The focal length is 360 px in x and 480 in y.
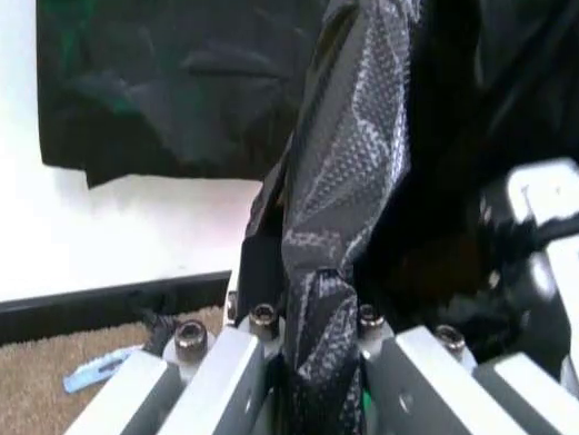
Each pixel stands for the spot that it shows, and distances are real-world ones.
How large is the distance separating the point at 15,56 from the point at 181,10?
0.154 m

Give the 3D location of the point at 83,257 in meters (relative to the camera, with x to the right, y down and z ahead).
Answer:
(-0.252, 0.037, 0.425)

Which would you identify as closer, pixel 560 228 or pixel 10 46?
pixel 560 228

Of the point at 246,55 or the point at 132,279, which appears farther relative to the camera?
the point at 132,279

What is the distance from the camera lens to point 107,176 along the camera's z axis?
1.095ft

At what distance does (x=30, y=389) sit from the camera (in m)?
0.400

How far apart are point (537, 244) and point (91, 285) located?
0.468 m

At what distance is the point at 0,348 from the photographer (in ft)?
1.359

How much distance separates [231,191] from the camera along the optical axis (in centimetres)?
48.8

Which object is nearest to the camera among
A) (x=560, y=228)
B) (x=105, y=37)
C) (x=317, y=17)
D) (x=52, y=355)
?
(x=560, y=228)

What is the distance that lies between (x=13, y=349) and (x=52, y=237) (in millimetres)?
130

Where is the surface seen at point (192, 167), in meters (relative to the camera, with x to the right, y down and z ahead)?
(-0.099, -0.038, 0.365)

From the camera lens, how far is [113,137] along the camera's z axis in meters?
0.317

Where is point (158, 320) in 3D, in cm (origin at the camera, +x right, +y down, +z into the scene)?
(-18.9, 11.3, 50.8)

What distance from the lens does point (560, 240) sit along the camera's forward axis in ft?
0.494

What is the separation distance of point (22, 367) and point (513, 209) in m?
0.509

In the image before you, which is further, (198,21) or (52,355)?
(52,355)

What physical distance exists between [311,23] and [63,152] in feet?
0.796

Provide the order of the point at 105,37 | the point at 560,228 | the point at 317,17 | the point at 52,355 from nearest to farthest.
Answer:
the point at 560,228
the point at 105,37
the point at 317,17
the point at 52,355

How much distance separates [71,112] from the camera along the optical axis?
29.3 centimetres

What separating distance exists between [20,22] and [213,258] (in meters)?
0.319

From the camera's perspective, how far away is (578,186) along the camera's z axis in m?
0.158

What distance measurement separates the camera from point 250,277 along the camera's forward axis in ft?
0.384
